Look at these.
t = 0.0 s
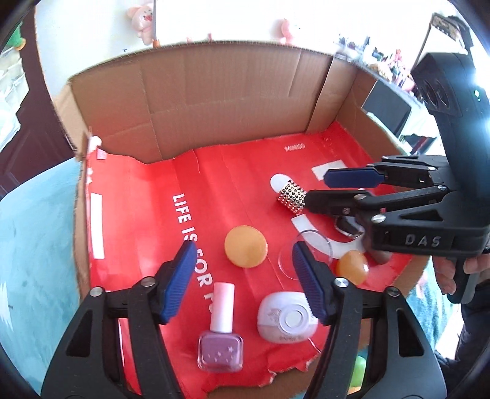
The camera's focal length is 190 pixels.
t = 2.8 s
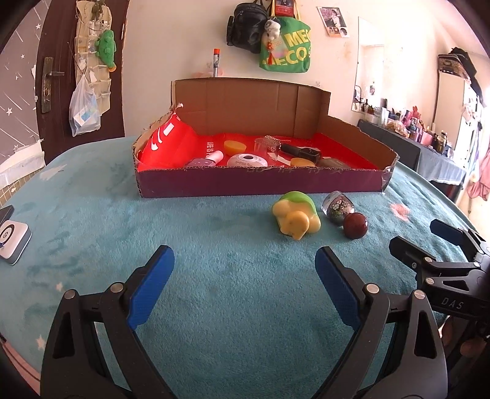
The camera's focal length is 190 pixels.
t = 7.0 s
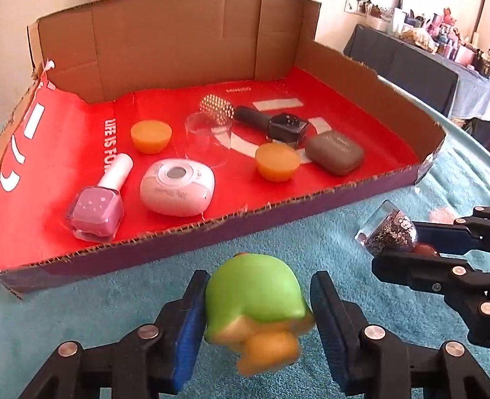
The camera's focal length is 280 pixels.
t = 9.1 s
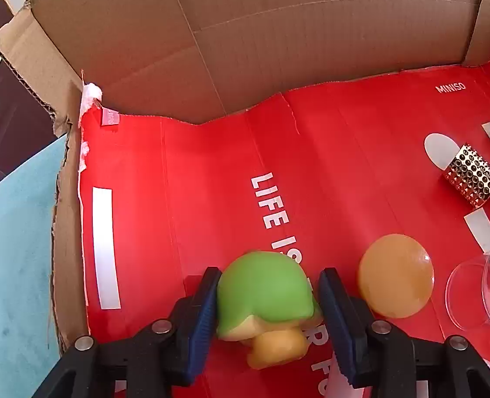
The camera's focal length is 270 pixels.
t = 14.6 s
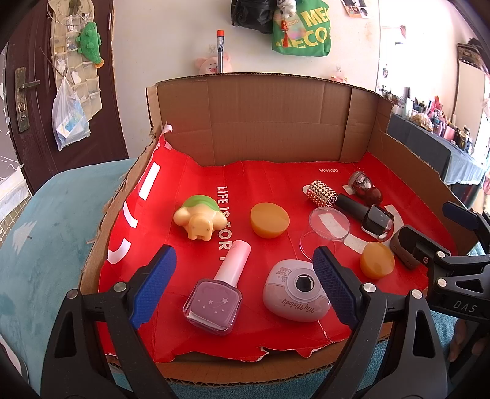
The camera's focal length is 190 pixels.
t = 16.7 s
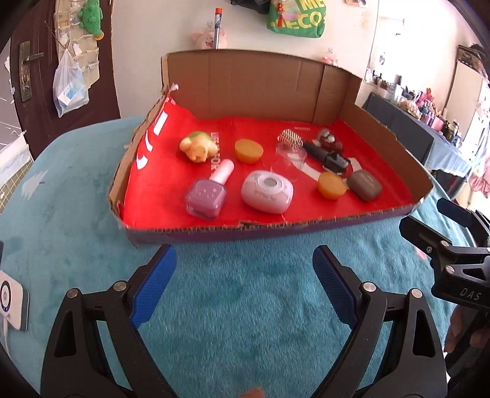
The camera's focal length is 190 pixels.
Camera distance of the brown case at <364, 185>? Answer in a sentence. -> The camera sees the brown case at <364, 185> at a depth of 212 mm.
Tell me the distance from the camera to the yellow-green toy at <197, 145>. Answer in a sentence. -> In camera coordinates, the yellow-green toy at <197, 145> has a depth of 213 mm.
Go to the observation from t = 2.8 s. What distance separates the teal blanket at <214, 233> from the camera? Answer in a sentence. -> The depth at the teal blanket at <214, 233> is 164 mm.
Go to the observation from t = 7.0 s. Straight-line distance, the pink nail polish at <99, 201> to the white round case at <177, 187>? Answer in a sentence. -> The straight-line distance between the pink nail polish at <99, 201> and the white round case at <177, 187> is 55 mm.
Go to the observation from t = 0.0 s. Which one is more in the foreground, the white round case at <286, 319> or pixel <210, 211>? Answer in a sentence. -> Comparing the white round case at <286, 319> and pixel <210, 211>, the smaller distance from the camera belongs to the white round case at <286, 319>.
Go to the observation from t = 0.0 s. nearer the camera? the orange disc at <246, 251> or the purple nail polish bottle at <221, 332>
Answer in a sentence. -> For the orange disc at <246, 251> versus the purple nail polish bottle at <221, 332>, closer to the camera is the purple nail polish bottle.
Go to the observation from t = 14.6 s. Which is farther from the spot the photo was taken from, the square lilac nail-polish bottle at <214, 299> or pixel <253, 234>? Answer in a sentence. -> Measured from the camera, the farther of the square lilac nail-polish bottle at <214, 299> and pixel <253, 234> is pixel <253, 234>.
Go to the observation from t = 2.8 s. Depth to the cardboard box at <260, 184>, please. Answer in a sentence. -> From the look of it, the cardboard box at <260, 184> is 208 mm from the camera.
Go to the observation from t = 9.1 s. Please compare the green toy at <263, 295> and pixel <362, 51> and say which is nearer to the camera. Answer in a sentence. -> Checking the green toy at <263, 295> against pixel <362, 51>, the one with less depth is the green toy at <263, 295>.
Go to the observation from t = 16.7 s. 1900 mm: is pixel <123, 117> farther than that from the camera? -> No
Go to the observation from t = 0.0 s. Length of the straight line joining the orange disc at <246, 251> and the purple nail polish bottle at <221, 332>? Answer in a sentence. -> A straight line from the orange disc at <246, 251> to the purple nail polish bottle at <221, 332> would be 70 mm long.
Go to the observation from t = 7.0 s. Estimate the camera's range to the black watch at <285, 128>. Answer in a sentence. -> The camera sees the black watch at <285, 128> at a depth of 255 mm.
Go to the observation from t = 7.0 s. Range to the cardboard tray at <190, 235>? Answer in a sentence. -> Relative to the camera, the cardboard tray at <190, 235> sits at a depth of 148 mm.
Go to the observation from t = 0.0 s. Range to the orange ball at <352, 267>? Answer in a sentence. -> Along the camera's viewing axis, the orange ball at <352, 267> is 156 mm out.
